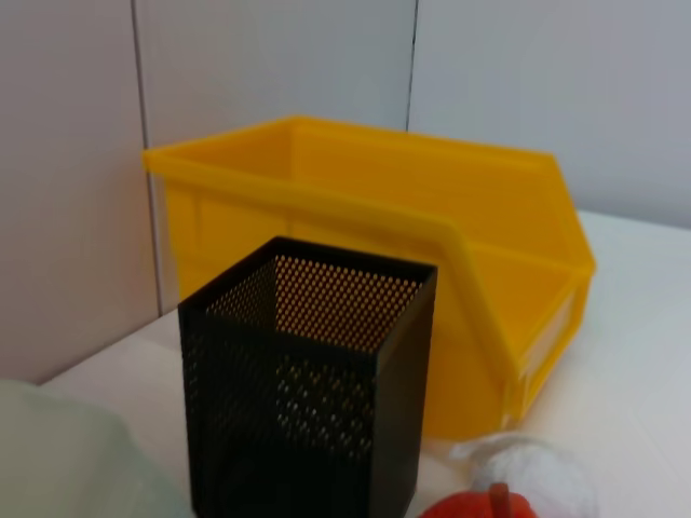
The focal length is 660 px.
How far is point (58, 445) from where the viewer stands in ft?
0.83

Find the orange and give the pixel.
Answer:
(481, 505)

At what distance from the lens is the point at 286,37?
49.9cm

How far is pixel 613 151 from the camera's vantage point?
0.67 metres

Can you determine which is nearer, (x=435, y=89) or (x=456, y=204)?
(x=456, y=204)

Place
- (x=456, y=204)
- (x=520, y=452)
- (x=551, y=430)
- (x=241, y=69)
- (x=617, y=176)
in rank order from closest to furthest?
(x=520, y=452), (x=551, y=430), (x=456, y=204), (x=241, y=69), (x=617, y=176)

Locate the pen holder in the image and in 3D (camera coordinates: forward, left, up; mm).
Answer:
(308, 390), at (211, 10, -41)

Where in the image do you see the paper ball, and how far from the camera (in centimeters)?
(529, 475), 25.0 centimeters

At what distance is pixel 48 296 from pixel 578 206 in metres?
0.54

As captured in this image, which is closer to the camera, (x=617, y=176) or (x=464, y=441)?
(x=464, y=441)

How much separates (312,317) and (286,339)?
78mm

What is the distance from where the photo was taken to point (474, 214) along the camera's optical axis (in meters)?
0.40

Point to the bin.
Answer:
(432,271)

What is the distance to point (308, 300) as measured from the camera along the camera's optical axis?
11.11 inches

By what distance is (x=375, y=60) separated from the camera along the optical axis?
0.65 metres

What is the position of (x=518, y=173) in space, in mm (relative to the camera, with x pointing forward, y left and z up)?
(380, -104, 51)

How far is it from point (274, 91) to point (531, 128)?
1.047 feet

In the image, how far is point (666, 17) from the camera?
0.61 metres

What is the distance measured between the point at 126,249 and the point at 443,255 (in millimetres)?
210

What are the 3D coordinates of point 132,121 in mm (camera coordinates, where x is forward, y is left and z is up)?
(379, 118, 81)

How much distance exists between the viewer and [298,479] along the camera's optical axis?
0.743 ft
